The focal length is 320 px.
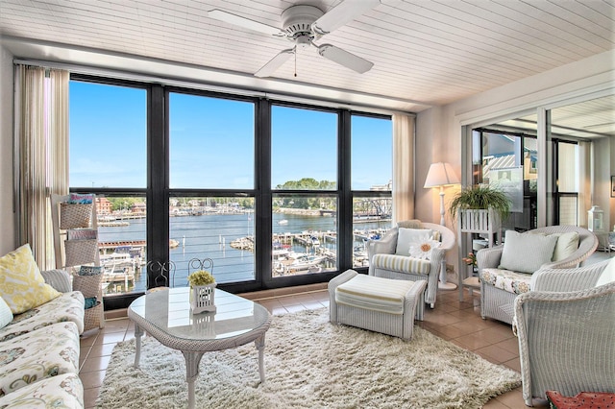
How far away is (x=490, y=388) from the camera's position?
2029 mm

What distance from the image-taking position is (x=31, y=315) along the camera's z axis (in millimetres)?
2121

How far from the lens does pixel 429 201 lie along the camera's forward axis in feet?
15.7

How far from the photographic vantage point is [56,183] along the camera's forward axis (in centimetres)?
309

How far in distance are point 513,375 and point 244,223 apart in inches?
119

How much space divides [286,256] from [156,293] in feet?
6.38

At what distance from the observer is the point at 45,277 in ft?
8.38

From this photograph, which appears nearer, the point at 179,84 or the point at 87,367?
the point at 87,367

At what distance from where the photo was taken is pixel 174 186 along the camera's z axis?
3682 millimetres

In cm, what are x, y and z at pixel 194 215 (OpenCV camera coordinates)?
(-133, 13, 380)

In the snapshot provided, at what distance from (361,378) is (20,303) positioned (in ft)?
7.72

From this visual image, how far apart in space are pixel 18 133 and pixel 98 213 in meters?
0.97

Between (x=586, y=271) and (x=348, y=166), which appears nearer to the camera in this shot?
(x=586, y=271)

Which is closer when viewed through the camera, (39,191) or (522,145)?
(39,191)

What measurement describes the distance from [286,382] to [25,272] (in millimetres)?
2009

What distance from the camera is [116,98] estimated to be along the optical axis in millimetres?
3463

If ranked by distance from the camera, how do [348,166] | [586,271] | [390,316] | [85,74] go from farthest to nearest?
[348,166], [85,74], [390,316], [586,271]

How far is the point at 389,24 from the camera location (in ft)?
8.38

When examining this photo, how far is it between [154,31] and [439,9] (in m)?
2.22

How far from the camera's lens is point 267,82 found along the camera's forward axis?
3709 mm

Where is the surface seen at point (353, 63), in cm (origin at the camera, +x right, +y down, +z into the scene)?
(36, -111, 255)

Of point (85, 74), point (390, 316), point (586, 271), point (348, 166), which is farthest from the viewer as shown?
point (348, 166)

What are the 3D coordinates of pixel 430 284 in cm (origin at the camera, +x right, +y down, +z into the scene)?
(132, 86, 346)
